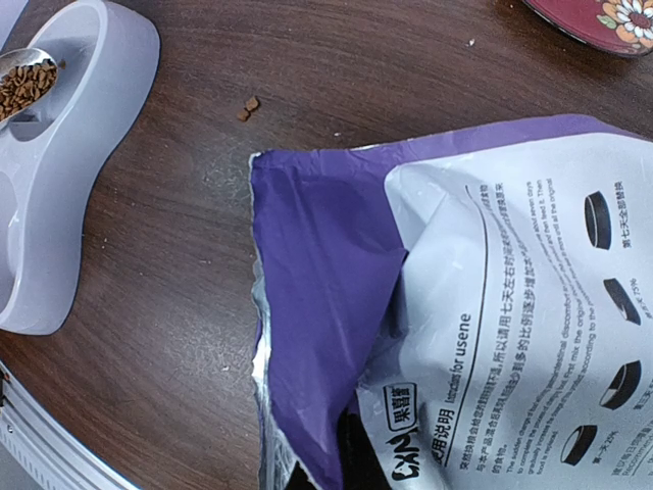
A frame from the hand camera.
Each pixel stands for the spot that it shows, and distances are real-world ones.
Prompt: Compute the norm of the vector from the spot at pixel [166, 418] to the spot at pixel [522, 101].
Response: 32.5 centimetres

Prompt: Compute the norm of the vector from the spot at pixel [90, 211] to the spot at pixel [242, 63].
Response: 16.3 centimetres

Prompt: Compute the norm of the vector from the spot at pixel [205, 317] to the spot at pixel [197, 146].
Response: 11.3 centimetres

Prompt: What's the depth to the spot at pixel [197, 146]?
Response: 21.4 centimetres

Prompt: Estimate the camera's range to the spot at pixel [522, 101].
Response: 18.5 centimetres

